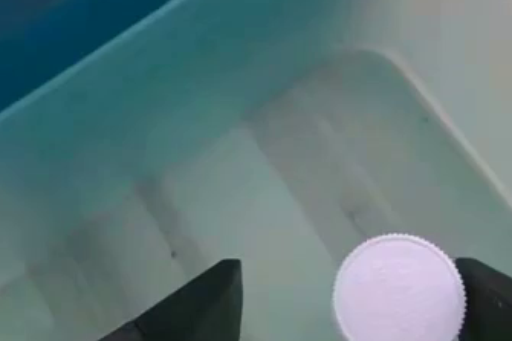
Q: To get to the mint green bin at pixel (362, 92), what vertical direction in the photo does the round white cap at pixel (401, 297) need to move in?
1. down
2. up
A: 2.
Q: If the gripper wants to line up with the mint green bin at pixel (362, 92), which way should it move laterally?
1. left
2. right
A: 2.
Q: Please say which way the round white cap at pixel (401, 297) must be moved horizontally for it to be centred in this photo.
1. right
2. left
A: 2.
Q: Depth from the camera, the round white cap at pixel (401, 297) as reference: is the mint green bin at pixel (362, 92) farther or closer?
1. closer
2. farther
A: 2.
